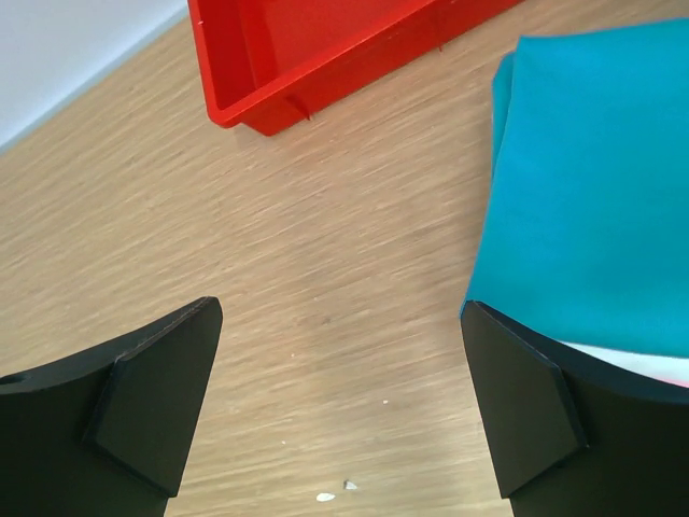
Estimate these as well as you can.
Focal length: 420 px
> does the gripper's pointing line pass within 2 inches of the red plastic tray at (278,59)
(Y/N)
N.
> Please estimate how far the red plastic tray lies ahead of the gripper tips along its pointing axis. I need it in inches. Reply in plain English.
Along where the gripper points, the separation between its tips and the red plastic tray is 15.7 inches.
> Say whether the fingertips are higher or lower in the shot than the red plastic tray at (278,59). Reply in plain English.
In the shot, the fingertips appear lower than the red plastic tray at (278,59).
